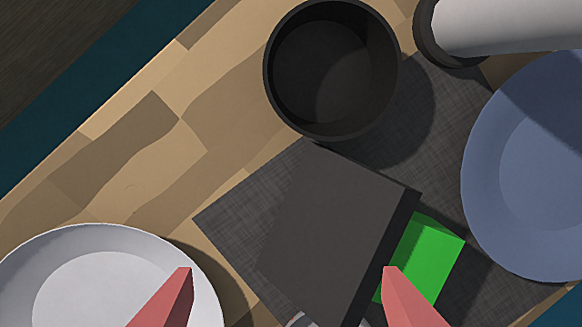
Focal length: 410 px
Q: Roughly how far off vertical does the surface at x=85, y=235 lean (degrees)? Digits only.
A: 54
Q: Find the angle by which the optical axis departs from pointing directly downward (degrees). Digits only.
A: 12
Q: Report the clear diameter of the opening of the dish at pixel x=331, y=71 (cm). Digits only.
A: 11.8
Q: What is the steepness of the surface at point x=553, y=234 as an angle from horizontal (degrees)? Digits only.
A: 16
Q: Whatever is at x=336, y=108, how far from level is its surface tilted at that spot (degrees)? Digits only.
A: 0
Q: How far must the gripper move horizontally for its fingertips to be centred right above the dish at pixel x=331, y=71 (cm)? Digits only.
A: 11.5
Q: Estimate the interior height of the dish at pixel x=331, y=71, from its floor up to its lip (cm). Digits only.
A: 5.3
